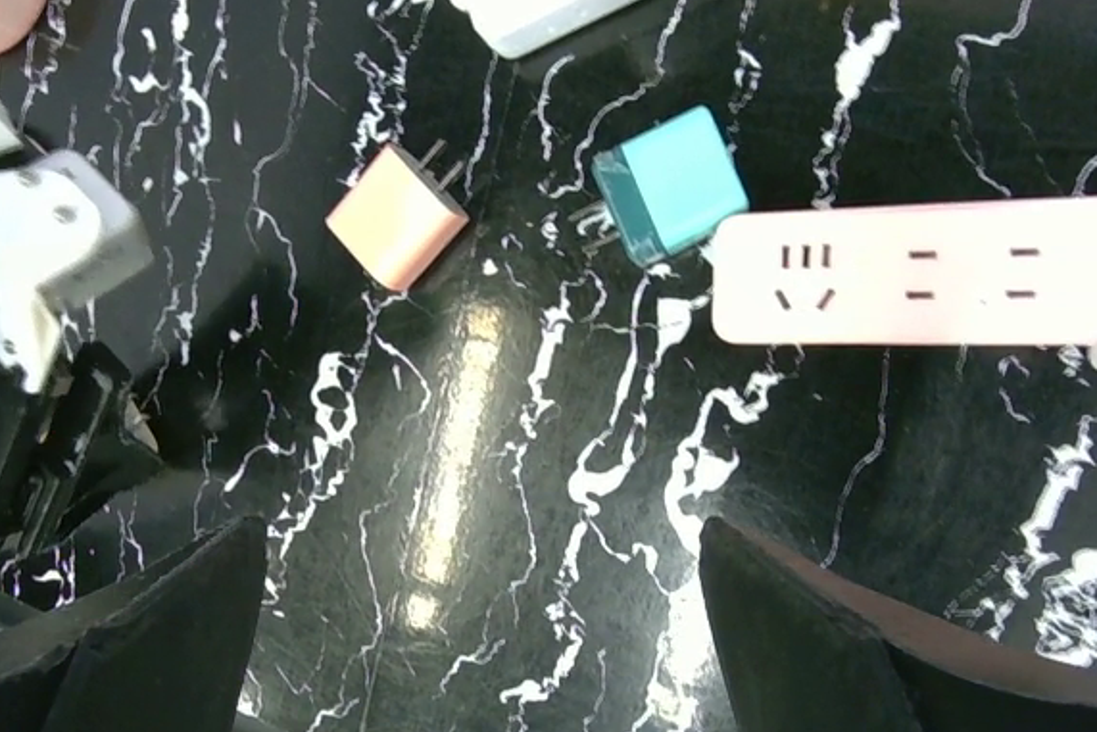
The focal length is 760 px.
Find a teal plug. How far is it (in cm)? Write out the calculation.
Position in the image: (667, 181)
Edges: (610, 216), (728, 159)
Size in pixels = sqrt((728 - 610)^2 + (216 - 159)^2) = 131 px
True size ≈ 4.4 cm
Distance from the camera = focal length * true size / size in pixels = 760 * 4.4 / 131 = 25.5 cm
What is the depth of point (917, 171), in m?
0.26
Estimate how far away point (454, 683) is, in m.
0.35
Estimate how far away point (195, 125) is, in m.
0.36
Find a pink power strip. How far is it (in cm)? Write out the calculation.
Position in the image: (992, 271)
Edges: (902, 206), (902, 342)
Size in pixels = 342 - 206 = 136 px
True size ≈ 4.4 cm
Distance from the camera = focal length * true size / size in pixels = 760 * 4.4 / 136 = 24.6 cm
